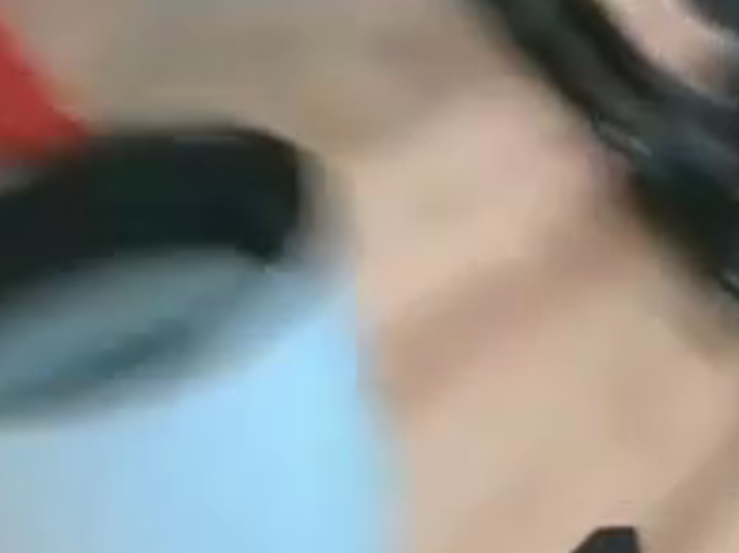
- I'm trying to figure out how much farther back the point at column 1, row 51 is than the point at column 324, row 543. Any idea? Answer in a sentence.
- The depth offset of the point at column 1, row 51 relative to the point at column 324, row 543 is 17.8 cm.
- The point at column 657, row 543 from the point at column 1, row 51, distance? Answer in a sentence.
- The direct distance between the point at column 657, row 543 and the point at column 1, row 51 works out to 33.5 cm.
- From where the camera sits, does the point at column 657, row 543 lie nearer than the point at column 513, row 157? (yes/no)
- Yes
